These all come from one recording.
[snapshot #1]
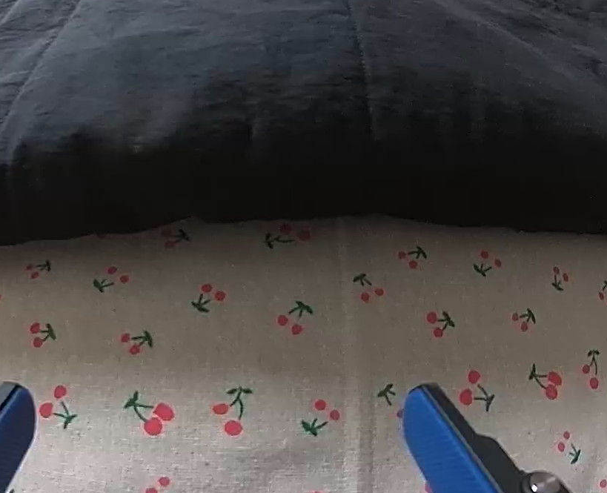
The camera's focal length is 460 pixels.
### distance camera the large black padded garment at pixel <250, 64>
0.145 m.

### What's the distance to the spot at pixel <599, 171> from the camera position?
0.159 m.

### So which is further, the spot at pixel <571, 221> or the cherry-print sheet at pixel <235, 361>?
The spot at pixel <571, 221>.

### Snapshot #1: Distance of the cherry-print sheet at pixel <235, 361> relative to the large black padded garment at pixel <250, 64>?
0.101 m.

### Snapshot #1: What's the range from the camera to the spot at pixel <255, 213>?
0.157 m.

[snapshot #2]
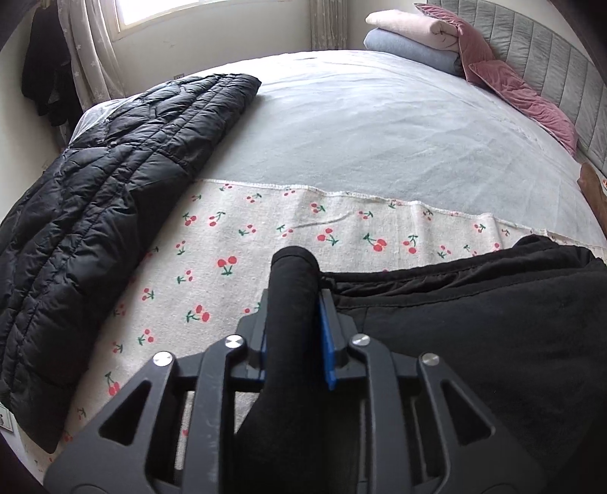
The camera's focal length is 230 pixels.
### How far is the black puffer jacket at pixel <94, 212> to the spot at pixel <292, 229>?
0.166 m.

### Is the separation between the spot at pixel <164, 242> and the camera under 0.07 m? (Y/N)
N.

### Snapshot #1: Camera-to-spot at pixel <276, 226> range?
0.181 m.

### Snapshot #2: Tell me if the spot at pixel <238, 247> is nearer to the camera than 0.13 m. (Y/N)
N.

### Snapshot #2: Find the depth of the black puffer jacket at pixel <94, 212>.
0.138 m.

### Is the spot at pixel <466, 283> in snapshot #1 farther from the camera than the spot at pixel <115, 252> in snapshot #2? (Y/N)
Y.

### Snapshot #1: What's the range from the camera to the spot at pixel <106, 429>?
0.133 m.

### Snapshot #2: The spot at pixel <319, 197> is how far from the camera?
0.195 m.

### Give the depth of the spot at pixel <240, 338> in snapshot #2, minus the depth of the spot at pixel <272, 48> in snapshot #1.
-0.068 m.

